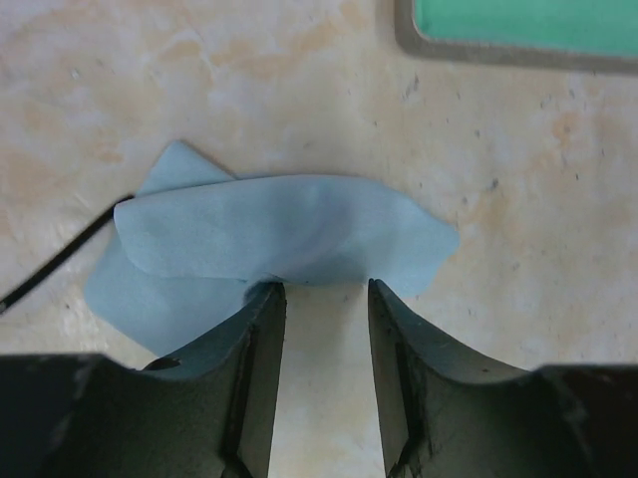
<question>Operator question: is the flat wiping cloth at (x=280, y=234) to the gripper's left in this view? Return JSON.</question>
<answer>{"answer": true}</answer>
